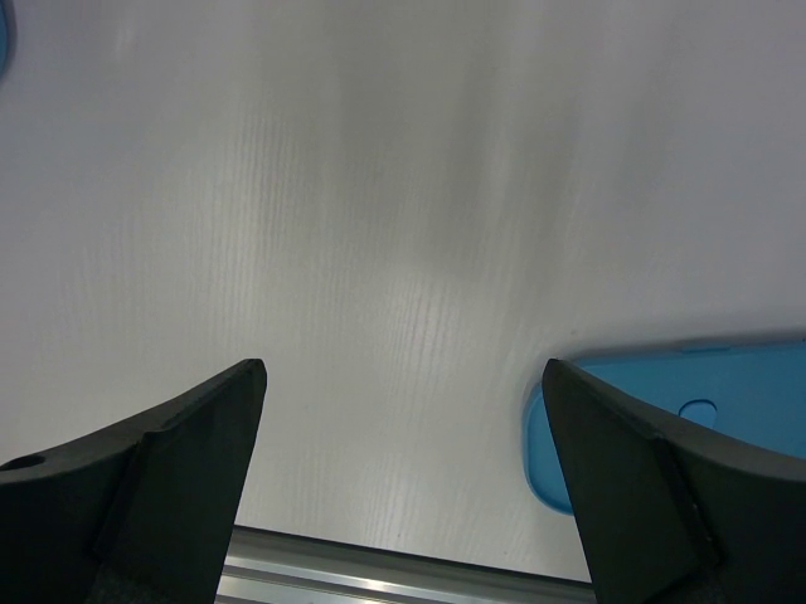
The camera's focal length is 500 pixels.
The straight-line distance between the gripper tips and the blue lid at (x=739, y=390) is 8.2 inches.
